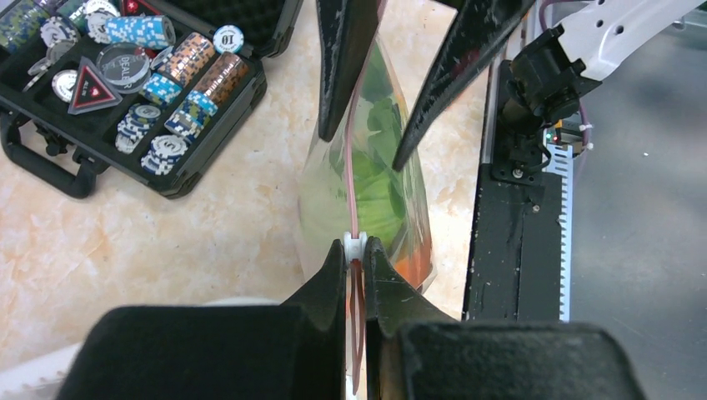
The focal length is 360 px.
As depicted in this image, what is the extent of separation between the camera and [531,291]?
45.0 centimetres

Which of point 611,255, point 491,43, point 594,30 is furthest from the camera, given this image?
point 611,255

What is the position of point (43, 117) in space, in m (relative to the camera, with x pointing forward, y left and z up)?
(0.423, 0.375, 0.099)

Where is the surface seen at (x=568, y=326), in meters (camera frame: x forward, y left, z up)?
(0.034, -0.020, -0.012)

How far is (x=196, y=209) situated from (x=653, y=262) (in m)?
0.60

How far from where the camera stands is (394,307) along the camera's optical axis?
0.08m

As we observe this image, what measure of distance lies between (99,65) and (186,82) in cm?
10.4

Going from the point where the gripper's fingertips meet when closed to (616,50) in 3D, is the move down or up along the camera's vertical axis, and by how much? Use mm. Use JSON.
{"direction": "up", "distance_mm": 167}

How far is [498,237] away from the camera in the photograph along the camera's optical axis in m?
0.47

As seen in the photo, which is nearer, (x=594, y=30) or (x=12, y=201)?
(x=594, y=30)

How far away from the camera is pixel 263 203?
0.47 meters

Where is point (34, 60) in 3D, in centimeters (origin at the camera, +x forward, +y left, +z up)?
(46.2, 42.1, 18.1)

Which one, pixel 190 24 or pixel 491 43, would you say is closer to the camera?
pixel 491 43

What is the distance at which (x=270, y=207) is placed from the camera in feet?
1.52

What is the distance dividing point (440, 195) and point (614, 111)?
0.31 m

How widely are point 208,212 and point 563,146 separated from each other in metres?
0.50

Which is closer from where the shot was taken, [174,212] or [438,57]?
[438,57]

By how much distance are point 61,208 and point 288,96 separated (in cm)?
32.3

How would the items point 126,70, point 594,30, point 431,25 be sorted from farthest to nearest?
1. point 431,25
2. point 126,70
3. point 594,30

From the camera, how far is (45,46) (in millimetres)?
467

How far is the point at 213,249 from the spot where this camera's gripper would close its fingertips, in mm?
347

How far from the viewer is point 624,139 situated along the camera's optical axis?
1.731 ft

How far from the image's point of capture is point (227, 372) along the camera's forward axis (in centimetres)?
3.1

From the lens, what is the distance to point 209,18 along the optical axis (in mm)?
483

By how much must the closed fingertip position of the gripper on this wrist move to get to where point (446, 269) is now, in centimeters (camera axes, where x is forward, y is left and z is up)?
(30.8, -11.1, -6.9)

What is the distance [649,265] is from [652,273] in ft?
0.04

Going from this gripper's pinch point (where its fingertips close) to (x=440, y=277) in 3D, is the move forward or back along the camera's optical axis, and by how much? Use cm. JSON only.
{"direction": "forward", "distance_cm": 30.5}
